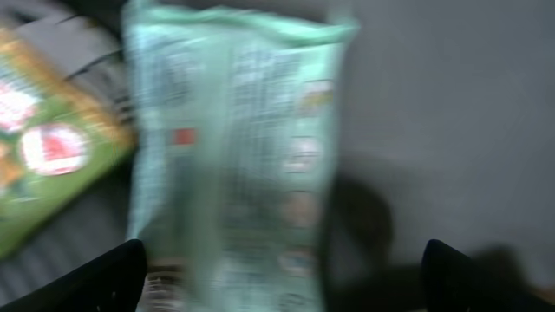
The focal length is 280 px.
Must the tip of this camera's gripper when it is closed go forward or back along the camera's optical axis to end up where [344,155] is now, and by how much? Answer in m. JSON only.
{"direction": "forward", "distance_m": 0.023}

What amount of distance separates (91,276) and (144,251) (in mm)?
27

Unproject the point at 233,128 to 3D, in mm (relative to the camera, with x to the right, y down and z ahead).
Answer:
(-15, -9, 93)

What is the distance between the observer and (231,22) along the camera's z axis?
88mm

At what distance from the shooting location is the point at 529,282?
0.379 feet

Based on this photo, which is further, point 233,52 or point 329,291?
point 329,291

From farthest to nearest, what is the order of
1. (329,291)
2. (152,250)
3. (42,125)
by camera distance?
(329,291), (152,250), (42,125)

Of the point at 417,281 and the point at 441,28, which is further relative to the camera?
the point at 441,28

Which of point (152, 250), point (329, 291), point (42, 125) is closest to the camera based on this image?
point (42, 125)

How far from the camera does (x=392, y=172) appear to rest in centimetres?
11.7

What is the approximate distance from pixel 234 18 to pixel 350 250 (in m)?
0.099

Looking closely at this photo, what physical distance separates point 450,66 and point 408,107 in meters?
0.023

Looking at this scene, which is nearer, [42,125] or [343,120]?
[42,125]

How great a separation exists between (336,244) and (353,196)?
2.2 centimetres

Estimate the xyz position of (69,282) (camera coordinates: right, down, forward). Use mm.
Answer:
(-48, 29, 64)

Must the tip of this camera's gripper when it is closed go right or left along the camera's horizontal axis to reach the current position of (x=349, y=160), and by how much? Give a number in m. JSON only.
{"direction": "right", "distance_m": 0.030}

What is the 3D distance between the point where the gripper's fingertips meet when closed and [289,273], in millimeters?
10

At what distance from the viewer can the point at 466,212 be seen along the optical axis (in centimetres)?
11.6

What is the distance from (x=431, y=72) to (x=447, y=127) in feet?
0.077

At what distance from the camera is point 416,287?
0.287 feet

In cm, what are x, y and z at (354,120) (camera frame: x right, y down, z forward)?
(3.1, -1.5, 11.7)

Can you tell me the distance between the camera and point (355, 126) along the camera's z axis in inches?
4.60

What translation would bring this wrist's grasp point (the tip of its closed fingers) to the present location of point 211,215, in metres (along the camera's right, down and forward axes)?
(-0.022, -0.014, 0.001)

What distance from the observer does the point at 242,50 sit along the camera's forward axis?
3.55 inches

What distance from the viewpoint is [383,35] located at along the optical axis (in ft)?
0.371

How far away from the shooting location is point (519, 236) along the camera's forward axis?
0.376 ft

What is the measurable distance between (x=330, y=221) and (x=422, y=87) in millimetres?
67
